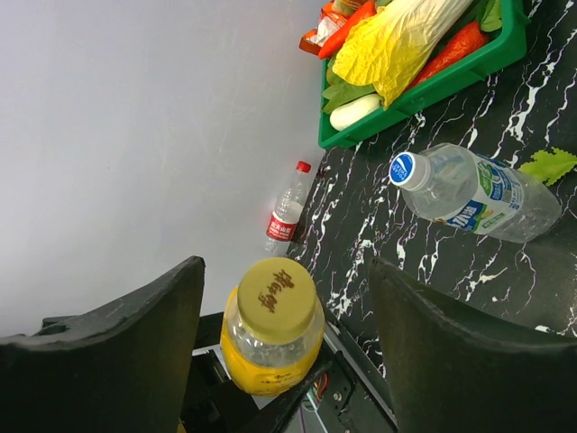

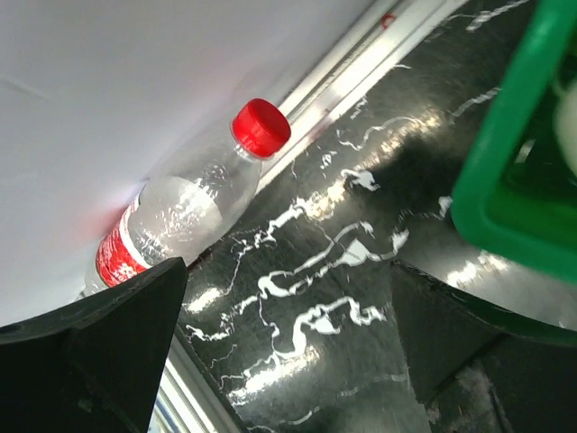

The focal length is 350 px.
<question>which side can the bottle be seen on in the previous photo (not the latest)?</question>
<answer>right</answer>
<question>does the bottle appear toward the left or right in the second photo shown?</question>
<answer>left</answer>
